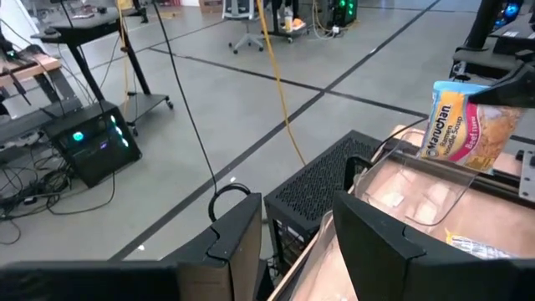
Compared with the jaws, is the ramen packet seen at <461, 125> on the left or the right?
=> Easy: right.
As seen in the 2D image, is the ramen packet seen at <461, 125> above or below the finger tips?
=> The ramen packet seen at <461, 125> appears above the finger tips in the 2D image.
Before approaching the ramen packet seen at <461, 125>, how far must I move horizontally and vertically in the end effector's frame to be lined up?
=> You'd move 293 mm right and 49 mm down.
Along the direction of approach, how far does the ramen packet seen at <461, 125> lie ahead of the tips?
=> Around 319 mm to go.
